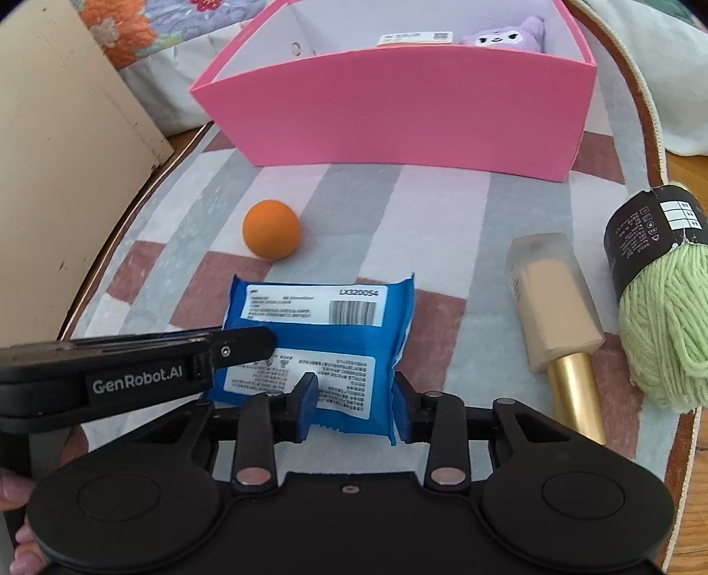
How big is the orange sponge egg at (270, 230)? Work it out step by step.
Real span ≈ 3.8 cm
Edge pixels: (250, 251), (292, 209)
Span in pixels = √((292 - 250)² + (251 - 209)²) = 59 px
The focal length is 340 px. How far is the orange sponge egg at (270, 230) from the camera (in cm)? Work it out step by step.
Depth = focal length × real span / span in pixels = 340 × 3.8 / 59 = 21.9 cm
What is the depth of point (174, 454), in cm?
6.0
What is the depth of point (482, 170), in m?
0.216
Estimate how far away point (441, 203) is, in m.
0.214
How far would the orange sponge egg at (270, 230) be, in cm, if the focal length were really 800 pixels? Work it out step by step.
Depth = focal length × real span / span in pixels = 800 × 3.8 / 59 = 51.5 cm
